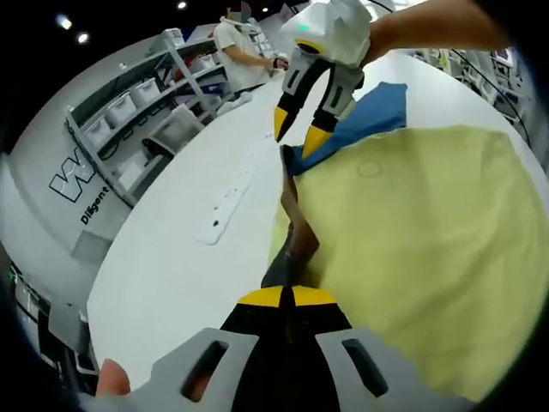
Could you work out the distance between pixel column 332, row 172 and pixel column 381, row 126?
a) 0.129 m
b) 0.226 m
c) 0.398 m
a
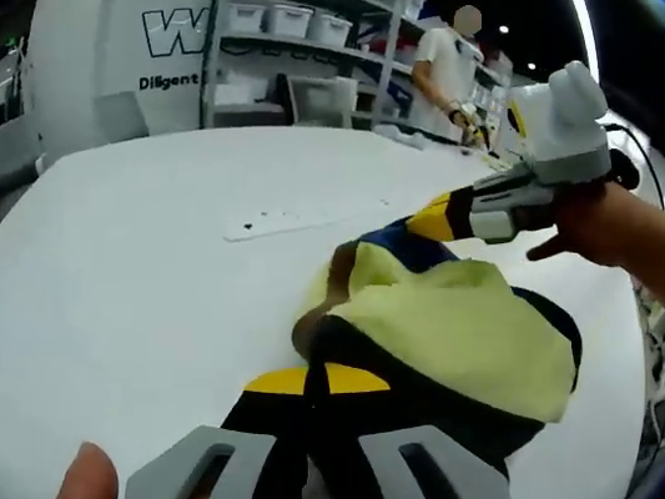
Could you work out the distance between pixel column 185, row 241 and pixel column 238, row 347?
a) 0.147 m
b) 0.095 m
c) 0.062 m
a
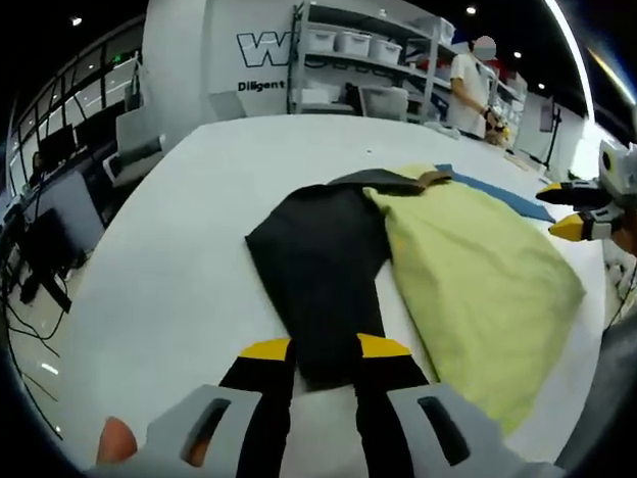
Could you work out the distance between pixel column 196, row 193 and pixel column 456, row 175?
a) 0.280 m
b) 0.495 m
b
